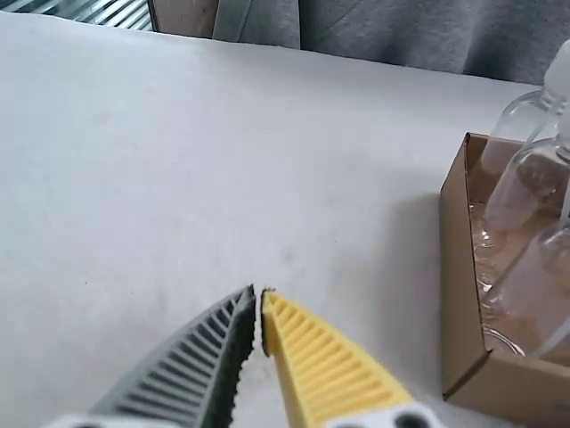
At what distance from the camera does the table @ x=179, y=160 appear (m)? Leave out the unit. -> 0.310
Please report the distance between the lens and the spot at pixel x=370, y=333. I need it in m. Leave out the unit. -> 0.220
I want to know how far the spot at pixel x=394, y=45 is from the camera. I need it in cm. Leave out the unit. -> 43.5
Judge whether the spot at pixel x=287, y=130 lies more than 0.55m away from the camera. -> nope
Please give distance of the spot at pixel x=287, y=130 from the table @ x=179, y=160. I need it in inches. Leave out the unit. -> 3.7
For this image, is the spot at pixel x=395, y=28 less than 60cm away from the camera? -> yep
